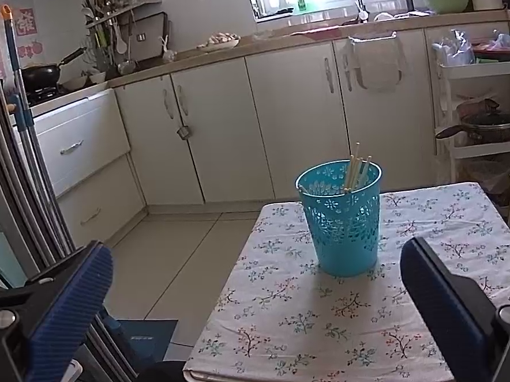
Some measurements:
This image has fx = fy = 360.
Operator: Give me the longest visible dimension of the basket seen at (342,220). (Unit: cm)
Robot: about 19.0 cm
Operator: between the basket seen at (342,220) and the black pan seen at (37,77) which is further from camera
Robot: the black pan
